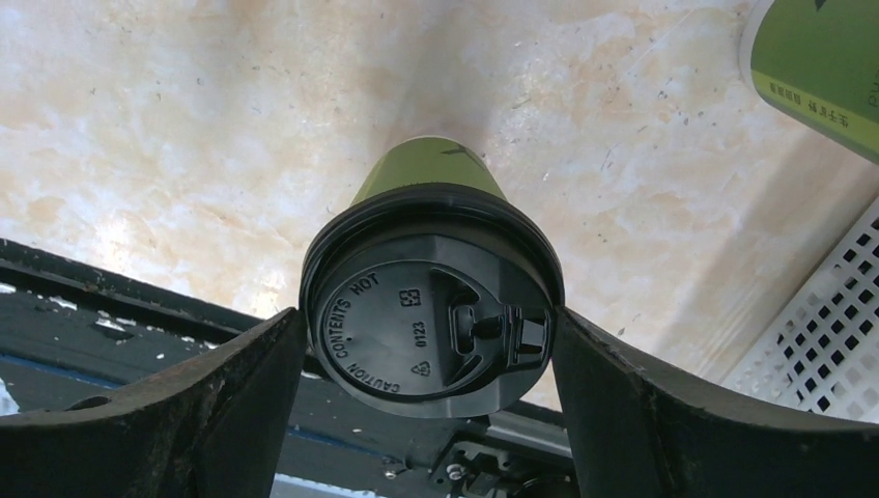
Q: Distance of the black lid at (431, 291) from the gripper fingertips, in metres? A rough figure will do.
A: about 0.02 m
